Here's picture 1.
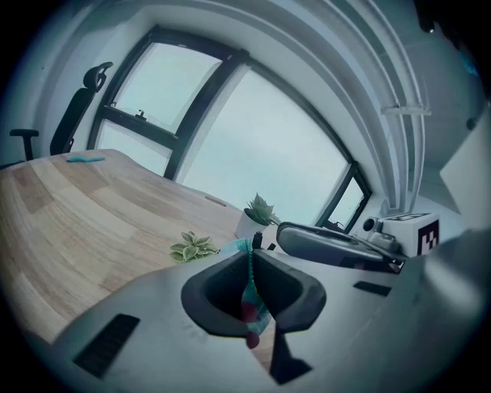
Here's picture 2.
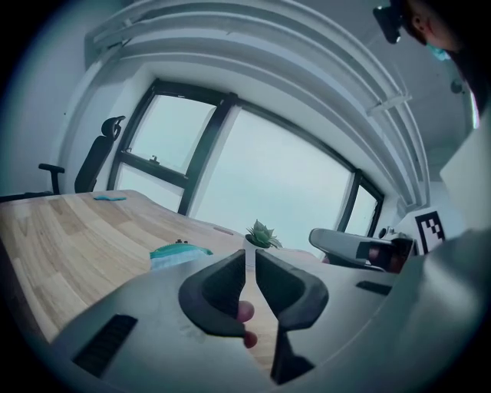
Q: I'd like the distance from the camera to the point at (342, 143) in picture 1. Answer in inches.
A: 40.1 inches
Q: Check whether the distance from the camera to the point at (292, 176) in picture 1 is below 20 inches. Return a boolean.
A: false
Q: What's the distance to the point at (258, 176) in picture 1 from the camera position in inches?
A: 39.2 inches
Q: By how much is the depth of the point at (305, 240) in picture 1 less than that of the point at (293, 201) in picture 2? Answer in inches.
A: 39.3 inches
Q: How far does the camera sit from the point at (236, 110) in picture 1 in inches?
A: 30.6 inches
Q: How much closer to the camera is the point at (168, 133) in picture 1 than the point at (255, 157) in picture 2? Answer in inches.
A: 13.6 inches
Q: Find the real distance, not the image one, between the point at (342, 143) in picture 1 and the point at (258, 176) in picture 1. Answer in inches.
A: 41.2 inches
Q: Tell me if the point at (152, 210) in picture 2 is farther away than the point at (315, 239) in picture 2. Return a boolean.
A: true
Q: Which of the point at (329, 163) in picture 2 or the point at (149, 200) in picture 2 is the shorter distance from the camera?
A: the point at (149, 200) in picture 2
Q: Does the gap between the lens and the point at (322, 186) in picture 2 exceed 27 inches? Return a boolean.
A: true
